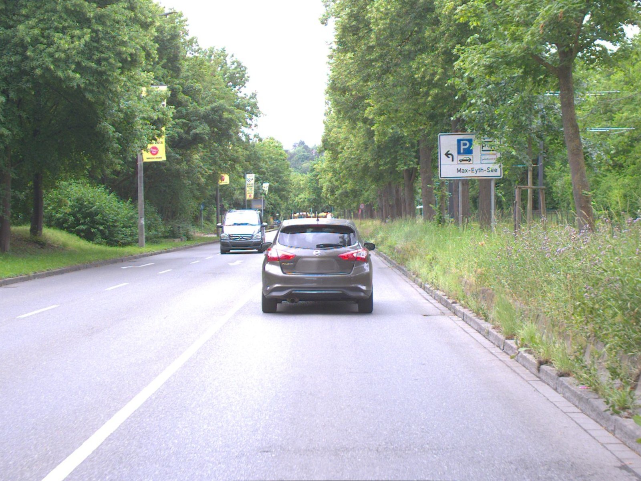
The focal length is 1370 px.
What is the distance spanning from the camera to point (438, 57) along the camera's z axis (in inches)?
1439

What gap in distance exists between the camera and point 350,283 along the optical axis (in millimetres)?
20648

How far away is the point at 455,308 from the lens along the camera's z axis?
22.8 metres

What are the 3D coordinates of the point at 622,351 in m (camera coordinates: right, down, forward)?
(2.57, 0.94, 11.66)

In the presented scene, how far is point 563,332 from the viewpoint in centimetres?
1461

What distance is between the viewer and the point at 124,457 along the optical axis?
8790 millimetres

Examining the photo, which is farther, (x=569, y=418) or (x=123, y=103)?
(x=123, y=103)

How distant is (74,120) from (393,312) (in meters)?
29.4

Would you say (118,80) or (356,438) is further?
(118,80)

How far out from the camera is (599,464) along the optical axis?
8.57 metres

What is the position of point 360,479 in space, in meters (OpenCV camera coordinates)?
(0.24, 1.40, 8.12)

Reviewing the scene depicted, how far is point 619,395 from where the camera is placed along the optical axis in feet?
33.6

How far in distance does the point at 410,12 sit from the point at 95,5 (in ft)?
38.2

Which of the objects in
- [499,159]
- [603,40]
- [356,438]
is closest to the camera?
[356,438]

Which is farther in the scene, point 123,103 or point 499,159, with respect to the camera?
point 123,103

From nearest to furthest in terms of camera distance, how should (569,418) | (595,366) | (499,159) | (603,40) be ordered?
(569,418)
(595,366)
(603,40)
(499,159)

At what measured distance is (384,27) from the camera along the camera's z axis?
39.7m

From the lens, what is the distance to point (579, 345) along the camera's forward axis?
493 inches

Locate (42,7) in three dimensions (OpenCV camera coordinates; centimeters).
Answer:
(-887, -739, 4386)

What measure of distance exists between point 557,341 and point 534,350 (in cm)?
107

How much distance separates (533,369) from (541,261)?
4212mm

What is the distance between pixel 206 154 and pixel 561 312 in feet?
215

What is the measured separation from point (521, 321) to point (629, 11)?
9.46 meters
